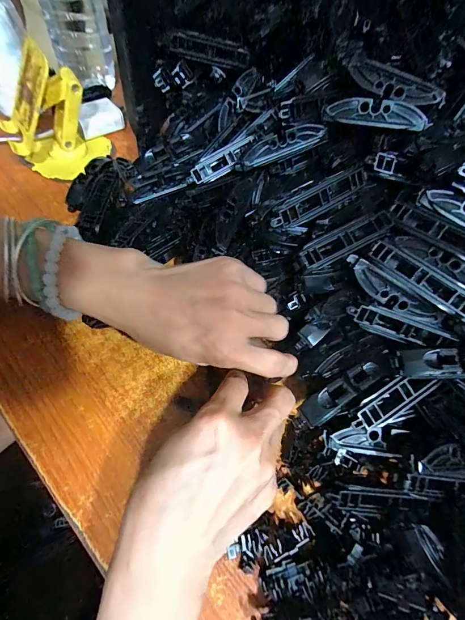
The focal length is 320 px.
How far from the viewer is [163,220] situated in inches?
11.52

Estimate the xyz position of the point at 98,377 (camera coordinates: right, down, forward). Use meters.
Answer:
(-0.104, 0.052, 0.252)

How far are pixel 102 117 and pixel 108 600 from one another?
436mm

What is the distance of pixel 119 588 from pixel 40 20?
85.1 cm

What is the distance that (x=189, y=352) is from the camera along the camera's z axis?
19.7cm

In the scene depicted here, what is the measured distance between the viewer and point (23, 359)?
0.253 metres

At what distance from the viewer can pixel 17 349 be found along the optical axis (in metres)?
0.257

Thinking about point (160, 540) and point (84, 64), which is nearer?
point (160, 540)

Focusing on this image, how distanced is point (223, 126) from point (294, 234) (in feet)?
0.529

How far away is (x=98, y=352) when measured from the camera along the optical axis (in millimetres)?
262

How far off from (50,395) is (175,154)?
23.9 centimetres

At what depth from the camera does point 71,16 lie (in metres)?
0.373

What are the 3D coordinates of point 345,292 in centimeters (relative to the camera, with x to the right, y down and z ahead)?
(8.5, -1.3, 24.3)

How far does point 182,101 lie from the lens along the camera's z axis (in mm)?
326

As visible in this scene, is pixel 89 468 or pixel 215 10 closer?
pixel 89 468

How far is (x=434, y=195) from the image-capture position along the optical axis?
0.235m

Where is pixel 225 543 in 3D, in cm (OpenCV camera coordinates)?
(-0.4, 12.0, 16.6)

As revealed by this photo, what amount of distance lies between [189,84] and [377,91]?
178 mm

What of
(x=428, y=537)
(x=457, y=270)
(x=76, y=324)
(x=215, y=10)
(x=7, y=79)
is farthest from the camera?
(x=7, y=79)

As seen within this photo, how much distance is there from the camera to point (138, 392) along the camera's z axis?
0.817 ft

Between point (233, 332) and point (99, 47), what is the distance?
43.6 cm

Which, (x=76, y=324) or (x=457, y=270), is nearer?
(x=457, y=270)

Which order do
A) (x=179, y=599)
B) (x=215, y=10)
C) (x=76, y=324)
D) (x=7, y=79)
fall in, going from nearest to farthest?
(x=179, y=599) → (x=76, y=324) → (x=215, y=10) → (x=7, y=79)
